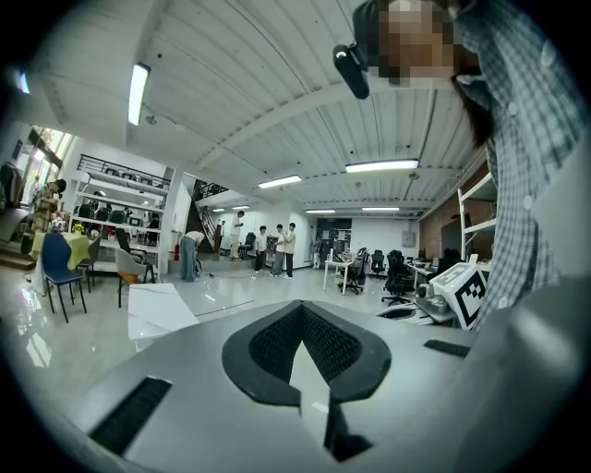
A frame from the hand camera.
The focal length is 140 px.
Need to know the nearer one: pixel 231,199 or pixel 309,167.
Pixel 309,167.
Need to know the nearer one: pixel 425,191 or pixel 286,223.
Pixel 425,191.
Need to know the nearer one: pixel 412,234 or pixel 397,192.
Pixel 397,192.
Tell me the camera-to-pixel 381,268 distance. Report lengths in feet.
15.8ft.
